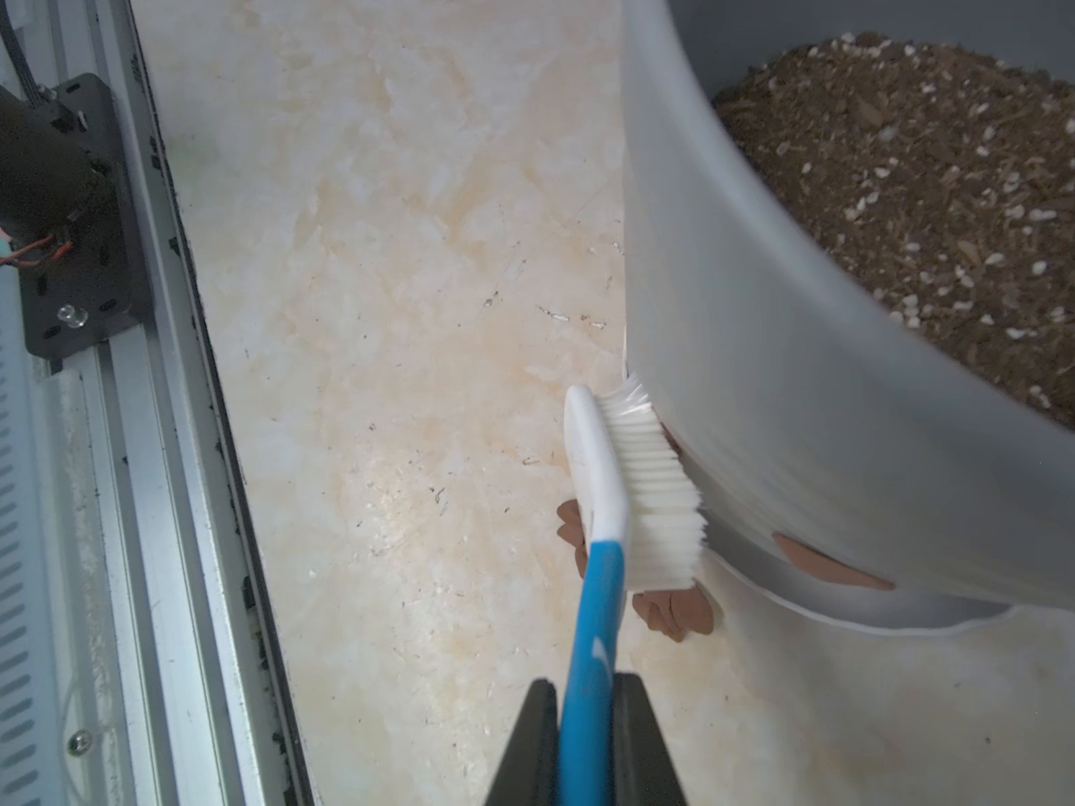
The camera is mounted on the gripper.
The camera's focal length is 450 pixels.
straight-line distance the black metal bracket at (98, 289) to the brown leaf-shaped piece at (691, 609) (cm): 38.0
